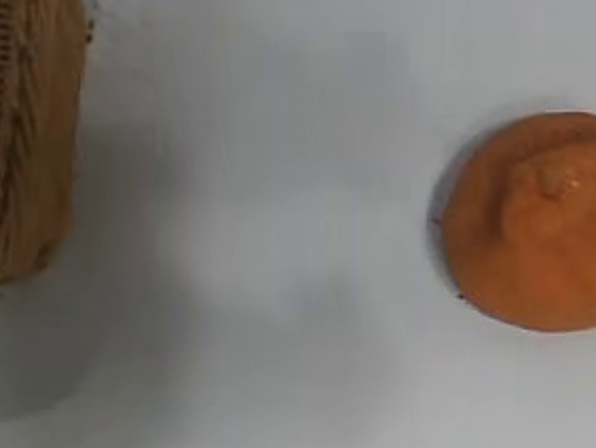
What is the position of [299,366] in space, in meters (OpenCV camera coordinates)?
(0.000, 0.052, 0.391)

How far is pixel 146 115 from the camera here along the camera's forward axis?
0.428 m

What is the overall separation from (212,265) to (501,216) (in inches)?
4.39

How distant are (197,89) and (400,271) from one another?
10.7 cm

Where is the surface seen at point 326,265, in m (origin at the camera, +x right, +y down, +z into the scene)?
(0.010, 0.015, 0.397)

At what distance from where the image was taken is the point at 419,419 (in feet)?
1.232

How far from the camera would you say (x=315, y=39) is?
0.417 m

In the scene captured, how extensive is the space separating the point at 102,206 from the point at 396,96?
120mm

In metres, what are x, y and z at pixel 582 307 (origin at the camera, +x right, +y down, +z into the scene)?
(0.096, 0.028, 0.360)

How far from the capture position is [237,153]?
1.364 feet

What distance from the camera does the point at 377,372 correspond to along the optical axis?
1.257 feet

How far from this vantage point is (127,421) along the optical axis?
1.325 feet

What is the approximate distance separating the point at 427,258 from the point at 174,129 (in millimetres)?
111

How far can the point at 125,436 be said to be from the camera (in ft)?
1.322

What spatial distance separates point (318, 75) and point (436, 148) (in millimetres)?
55

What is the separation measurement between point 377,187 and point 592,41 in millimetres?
94

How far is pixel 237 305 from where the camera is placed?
40.3 cm

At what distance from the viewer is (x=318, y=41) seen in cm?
41.7
